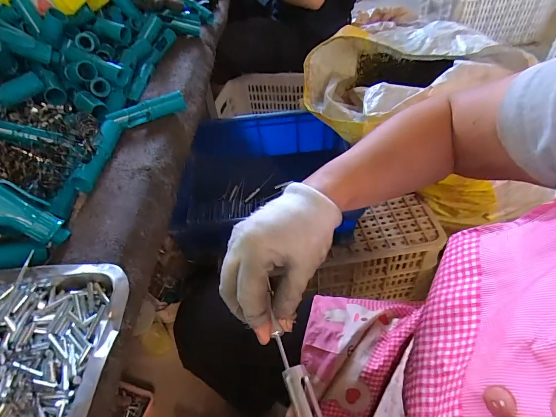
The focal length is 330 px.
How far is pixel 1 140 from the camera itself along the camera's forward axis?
45.3cm

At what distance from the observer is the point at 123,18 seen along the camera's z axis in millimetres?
717

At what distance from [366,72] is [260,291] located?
0.70m

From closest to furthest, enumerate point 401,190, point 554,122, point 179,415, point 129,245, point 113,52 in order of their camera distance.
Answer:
point 554,122 → point 401,190 → point 129,245 → point 113,52 → point 179,415

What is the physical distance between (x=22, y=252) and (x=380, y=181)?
37.5 centimetres

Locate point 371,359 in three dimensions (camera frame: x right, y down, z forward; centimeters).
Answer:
(10.8, 17.6, 39.0)

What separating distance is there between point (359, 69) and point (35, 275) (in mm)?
807

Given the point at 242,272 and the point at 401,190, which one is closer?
the point at 242,272

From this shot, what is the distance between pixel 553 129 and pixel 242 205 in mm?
654

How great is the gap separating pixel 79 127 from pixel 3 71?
0.624ft

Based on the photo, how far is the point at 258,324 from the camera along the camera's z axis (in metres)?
0.25

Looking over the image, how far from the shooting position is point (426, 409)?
8.35 inches

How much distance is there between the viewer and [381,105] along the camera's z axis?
0.54 m

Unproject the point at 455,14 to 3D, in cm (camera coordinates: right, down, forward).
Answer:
(91.5, -99.8, 172.3)

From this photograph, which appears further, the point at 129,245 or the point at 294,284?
the point at 129,245

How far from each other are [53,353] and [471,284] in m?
0.32

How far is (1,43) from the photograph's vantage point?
0.50 metres

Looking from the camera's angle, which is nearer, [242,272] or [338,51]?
[242,272]

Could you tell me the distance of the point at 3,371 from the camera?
0.813 feet

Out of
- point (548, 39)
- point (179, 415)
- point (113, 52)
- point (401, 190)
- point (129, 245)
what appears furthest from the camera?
point (548, 39)

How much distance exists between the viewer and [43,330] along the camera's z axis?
0.28 m

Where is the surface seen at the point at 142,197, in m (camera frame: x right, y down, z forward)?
(-0.170, -0.014, 0.421)

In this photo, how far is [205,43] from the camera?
81.4 cm
